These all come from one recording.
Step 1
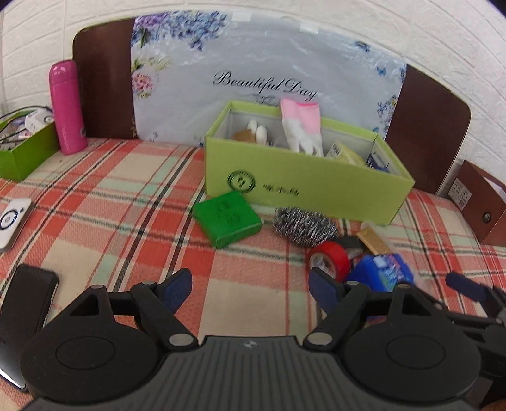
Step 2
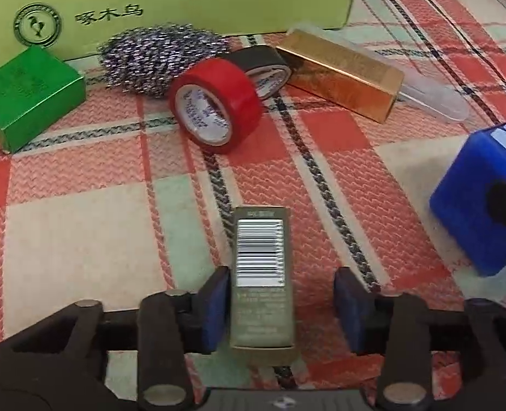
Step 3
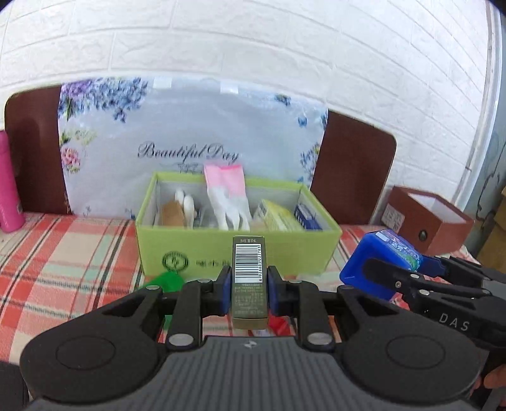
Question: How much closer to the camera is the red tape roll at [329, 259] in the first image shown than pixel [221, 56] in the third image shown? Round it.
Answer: 0.11 metres

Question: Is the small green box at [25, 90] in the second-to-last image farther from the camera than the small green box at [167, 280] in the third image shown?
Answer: no

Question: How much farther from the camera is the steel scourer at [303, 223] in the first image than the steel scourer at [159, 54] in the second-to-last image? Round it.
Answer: 0.05 metres

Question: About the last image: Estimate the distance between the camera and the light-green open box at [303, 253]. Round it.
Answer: 0.33 metres

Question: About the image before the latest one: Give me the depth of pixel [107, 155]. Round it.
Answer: 0.21 metres

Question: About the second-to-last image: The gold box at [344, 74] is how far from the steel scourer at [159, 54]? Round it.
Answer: 0.11 metres

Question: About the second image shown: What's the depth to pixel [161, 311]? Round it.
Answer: 0.10 metres

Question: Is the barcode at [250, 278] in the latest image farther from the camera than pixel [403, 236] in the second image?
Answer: no

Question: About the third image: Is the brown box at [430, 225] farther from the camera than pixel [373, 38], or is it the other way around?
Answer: the brown box at [430, 225]

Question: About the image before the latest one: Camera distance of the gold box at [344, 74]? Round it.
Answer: 0.23 metres

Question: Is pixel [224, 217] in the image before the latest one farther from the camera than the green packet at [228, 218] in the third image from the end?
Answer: no

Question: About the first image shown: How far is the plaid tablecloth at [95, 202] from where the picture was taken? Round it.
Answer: 0.28 metres

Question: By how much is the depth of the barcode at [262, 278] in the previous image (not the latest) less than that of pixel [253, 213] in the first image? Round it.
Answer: 0.14 metres

